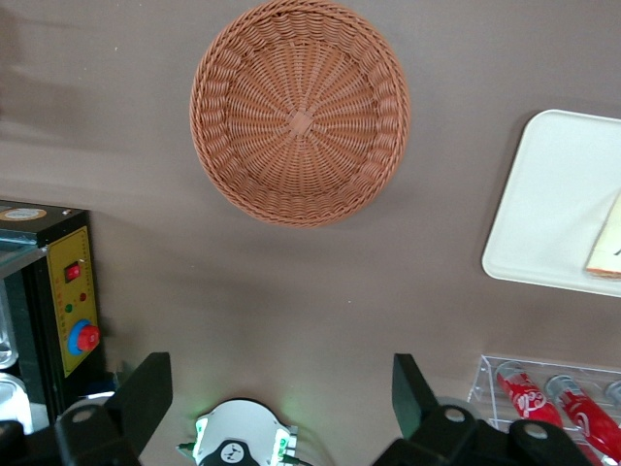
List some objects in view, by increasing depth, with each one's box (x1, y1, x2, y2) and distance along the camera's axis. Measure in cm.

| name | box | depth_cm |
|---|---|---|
| round wicker basket | [190, 0, 409, 227] | 53.4 |
| white rectangular tray | [482, 110, 621, 296] | 56.0 |
| black yellow machine | [0, 200, 110, 433] | 56.8 |
| red soda bottle | [545, 375, 621, 462] | 58.2 |
| red soda bottle | [496, 361, 563, 428] | 58.9 |
| clear plastic bin | [468, 355, 621, 465] | 69.4 |

